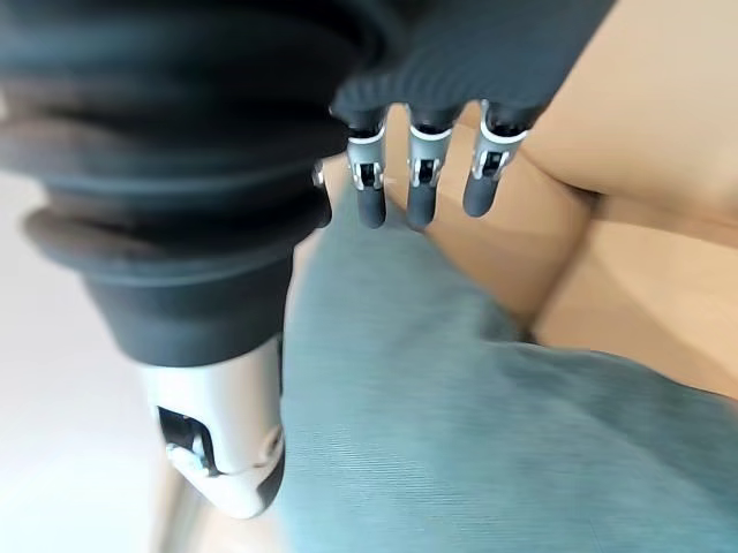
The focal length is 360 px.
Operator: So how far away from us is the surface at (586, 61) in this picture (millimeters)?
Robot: approximately 229 mm
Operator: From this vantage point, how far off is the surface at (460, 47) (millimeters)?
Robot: approximately 63 mm
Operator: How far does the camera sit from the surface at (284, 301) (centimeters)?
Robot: approximately 8.2 cm
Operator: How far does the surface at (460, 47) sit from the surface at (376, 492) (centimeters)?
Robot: approximately 21.9 cm
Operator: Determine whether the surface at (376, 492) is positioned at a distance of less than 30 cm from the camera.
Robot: yes
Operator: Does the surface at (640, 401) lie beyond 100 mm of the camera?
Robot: yes
